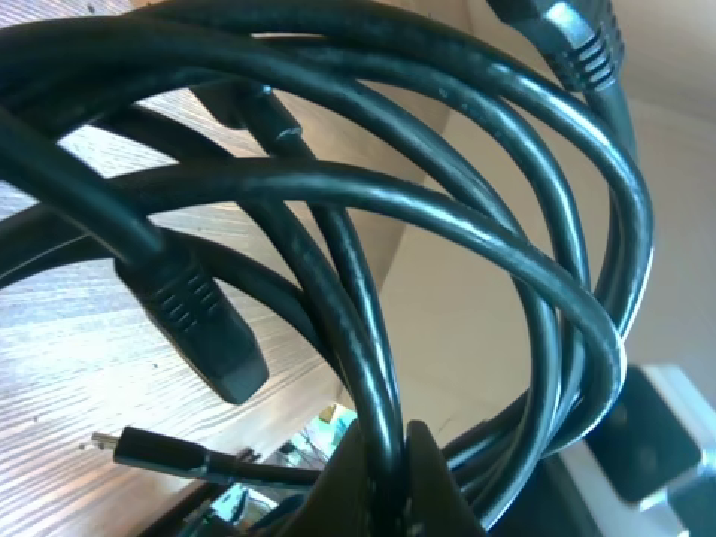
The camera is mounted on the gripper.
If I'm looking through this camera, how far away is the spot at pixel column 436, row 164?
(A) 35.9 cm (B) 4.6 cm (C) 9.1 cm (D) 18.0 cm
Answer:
(C) 9.1 cm
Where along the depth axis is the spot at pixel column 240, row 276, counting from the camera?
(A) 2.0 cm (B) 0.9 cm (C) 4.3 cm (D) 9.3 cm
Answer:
(D) 9.3 cm
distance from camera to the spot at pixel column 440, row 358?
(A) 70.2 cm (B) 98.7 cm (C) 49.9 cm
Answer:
(B) 98.7 cm
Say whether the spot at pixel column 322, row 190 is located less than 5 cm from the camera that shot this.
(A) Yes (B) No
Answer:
(B) No
